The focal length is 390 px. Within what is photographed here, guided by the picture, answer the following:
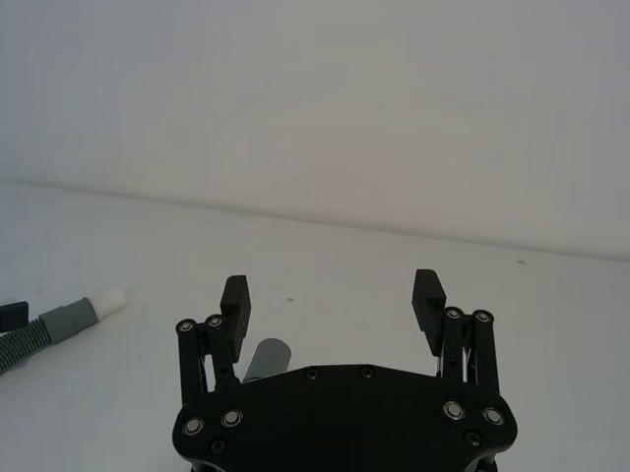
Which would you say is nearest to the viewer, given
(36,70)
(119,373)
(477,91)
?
(119,373)

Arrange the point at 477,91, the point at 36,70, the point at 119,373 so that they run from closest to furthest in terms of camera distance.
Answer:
1. the point at 119,373
2. the point at 477,91
3. the point at 36,70

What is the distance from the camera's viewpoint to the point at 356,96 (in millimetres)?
418

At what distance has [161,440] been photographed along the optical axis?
9.69 inches

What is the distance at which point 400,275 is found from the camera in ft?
1.318

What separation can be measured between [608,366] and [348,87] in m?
0.352

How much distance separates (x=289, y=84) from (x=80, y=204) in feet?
1.161

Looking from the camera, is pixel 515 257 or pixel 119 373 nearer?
pixel 119 373

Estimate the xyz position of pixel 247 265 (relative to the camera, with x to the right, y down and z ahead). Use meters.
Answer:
(-0.074, 0.031, 0.414)

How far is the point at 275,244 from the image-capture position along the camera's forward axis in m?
0.451

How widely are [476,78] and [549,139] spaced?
99mm

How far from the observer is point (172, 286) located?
1.239 feet

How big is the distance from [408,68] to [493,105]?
0.095 m

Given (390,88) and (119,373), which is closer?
(119,373)

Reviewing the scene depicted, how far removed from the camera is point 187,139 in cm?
50.9

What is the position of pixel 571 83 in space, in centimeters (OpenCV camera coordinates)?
(24.5, -14.7, 36.8)

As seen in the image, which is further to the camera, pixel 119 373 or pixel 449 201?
pixel 449 201

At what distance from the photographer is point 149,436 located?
0.816ft

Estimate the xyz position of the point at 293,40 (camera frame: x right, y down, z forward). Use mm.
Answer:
(-24, -207, 407)

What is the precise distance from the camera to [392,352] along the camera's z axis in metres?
0.317

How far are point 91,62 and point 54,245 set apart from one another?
9.43 inches

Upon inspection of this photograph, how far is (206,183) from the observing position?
1.773 feet

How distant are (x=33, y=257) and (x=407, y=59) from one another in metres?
0.455
